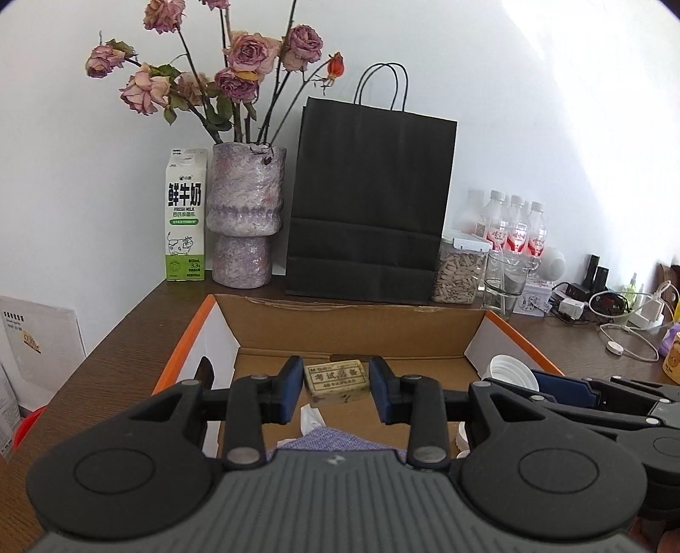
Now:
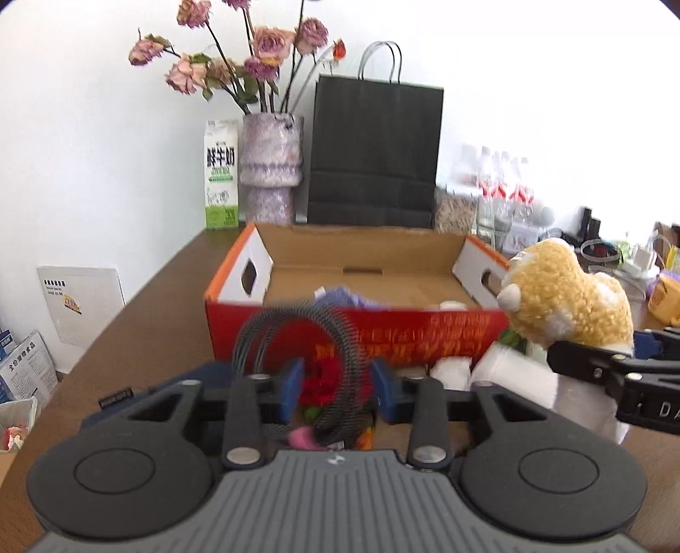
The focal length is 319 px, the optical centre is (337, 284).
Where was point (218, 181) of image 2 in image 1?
[181, 224]
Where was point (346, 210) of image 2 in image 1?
[333, 267]
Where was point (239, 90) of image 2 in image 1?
[210, 113]
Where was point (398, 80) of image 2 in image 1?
[402, 108]
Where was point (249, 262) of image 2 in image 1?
[202, 360]
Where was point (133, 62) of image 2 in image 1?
[90, 72]
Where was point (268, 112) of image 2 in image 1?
[243, 141]
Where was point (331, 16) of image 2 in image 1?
[326, 30]
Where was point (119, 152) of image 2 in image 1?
[79, 179]
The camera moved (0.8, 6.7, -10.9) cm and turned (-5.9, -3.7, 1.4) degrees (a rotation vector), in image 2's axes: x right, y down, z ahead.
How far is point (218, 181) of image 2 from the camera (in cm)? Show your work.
In image 1: (181, 224)
Lens distortion: too large to triangulate
Depth ≈ 60.7 cm
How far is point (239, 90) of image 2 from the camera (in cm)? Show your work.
In image 1: (210, 113)
Lens distortion: too large to triangulate
Depth ≈ 50.7 cm
